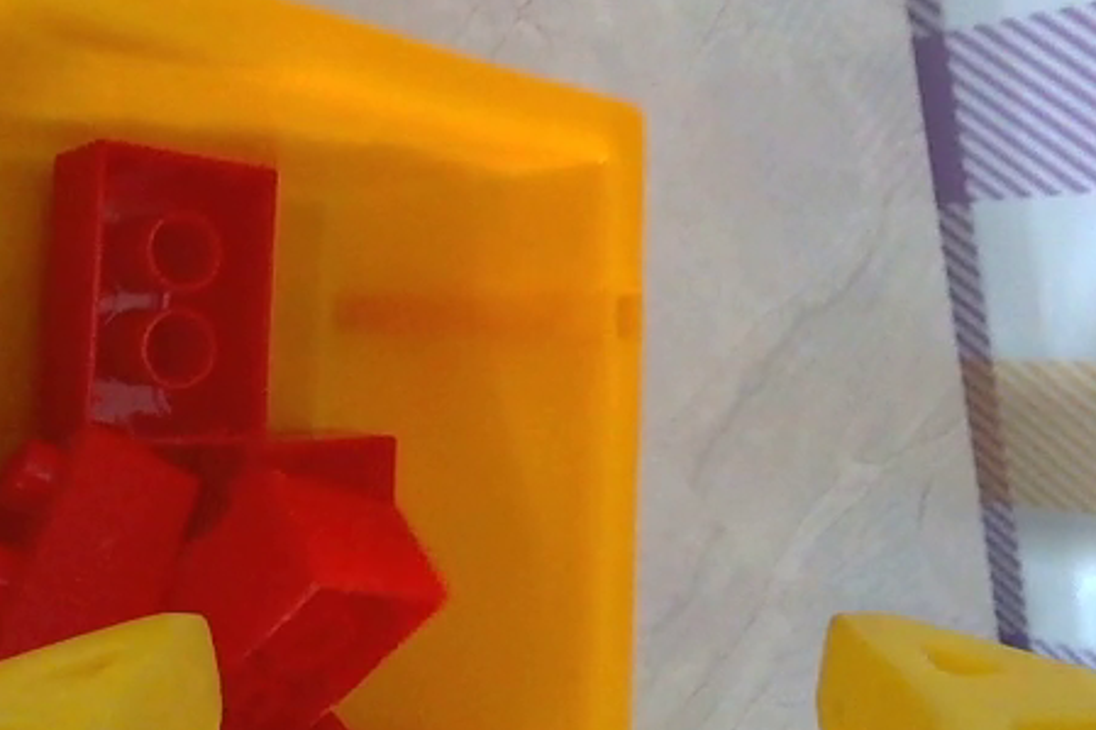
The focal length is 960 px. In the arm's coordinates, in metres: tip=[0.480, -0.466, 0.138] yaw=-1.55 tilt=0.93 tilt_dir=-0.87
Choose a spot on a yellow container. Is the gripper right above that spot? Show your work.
Yellow container: pixel (550, 445)
Spot straight below the gripper: (154, 558)
Offset right in the image ≈ 0.052 m
Offset up in the image ≈ 0.016 m
Image right, in the arm's axes = (cos(yaw), sin(yaw)) = (cos(-1.55), sin(-1.55)) = (0.021, -1.000)
Image up, in the arm's axes = (-sin(yaw), cos(yaw)) = (1.000, 0.021)
Move = offset right × image right + offset up × image up = 0.052 × (0.021, -1.000) + 0.016 × (1.000, 0.021) = (0.017, -0.052) m
Target = tip + move = (0.480, -0.466) + (0.017, -0.052) = (0.497, -0.518) m
Length of the move = √(0.017² + (-0.052)²) = 0.055 m
Lined up (within 0.02 m)? 0.055 ≥ 0.02, so no
